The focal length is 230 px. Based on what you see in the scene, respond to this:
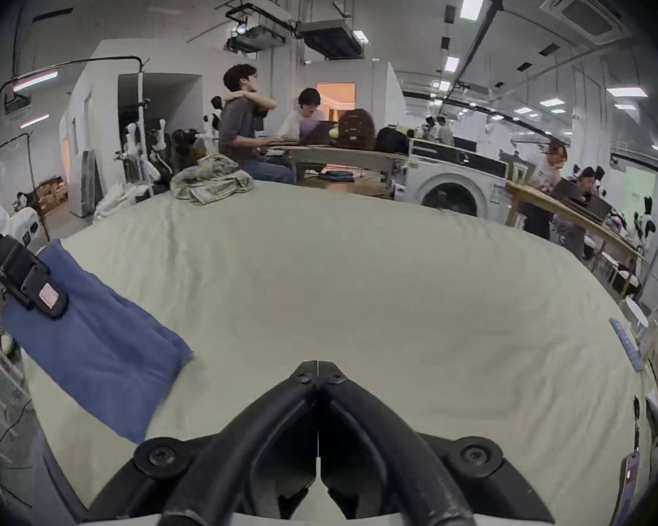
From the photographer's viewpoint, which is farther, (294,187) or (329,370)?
(294,187)

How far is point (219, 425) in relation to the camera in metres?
0.163

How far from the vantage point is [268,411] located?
0.198ft

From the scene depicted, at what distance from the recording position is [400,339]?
0.915ft

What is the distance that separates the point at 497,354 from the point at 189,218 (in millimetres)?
785

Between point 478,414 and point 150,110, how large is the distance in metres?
7.174

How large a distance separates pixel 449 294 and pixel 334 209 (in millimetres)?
458

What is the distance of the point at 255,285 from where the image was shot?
35.4 cm

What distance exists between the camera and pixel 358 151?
124.0 cm

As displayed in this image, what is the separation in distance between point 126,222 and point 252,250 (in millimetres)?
542

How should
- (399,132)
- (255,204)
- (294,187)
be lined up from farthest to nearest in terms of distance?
(399,132)
(294,187)
(255,204)

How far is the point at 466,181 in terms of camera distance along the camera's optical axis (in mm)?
1068

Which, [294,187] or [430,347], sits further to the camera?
[294,187]

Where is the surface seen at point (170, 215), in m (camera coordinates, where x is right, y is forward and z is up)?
(-0.509, 0.602, 0.157)

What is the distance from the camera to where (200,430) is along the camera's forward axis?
0.153m

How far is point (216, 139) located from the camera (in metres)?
3.070

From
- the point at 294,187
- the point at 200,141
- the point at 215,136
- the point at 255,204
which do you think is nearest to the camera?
the point at 255,204

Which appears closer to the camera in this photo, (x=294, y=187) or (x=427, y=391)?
(x=427, y=391)

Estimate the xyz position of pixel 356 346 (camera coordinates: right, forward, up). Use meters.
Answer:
(0.035, 0.266, -0.103)

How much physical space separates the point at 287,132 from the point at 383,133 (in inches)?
40.33

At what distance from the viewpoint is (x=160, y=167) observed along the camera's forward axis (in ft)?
7.088

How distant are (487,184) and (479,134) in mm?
7127

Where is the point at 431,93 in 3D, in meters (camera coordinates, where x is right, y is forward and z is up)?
(3.433, 5.597, 5.534)
